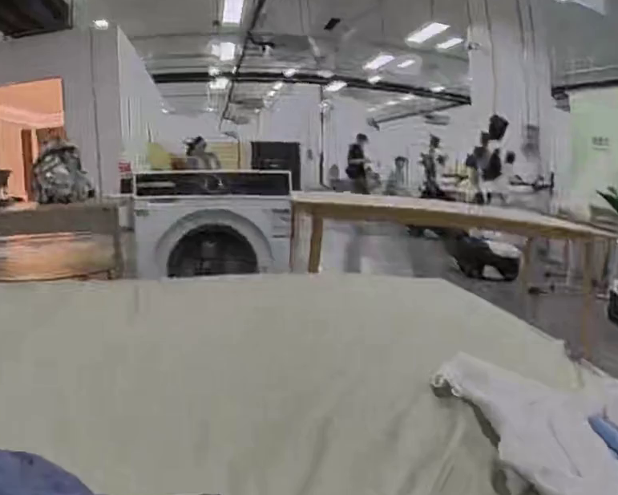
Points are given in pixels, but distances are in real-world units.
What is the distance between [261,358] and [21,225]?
1445 mm

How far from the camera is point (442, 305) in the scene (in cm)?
105.1

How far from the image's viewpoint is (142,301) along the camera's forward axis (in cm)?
90.6

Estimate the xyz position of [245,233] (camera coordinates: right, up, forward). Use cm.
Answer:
(-23.4, 5.4, 171.5)

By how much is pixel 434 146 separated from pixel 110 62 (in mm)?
4774

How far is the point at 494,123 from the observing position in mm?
4373

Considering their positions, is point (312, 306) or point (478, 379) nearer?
point (478, 379)

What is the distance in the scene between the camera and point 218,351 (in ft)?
2.23

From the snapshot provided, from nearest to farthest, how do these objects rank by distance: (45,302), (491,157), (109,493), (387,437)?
(109,493), (387,437), (45,302), (491,157)

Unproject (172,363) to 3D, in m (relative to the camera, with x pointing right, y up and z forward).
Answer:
(-0.193, -0.166, 0.622)

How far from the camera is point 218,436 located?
454 millimetres

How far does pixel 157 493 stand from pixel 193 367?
0.28m

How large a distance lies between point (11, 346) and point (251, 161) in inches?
308.13

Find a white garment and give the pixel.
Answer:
(547,444)

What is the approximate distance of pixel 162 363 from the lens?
618mm

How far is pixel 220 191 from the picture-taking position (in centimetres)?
166.0

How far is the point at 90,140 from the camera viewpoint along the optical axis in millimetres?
5922

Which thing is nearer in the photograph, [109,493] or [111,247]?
[109,493]
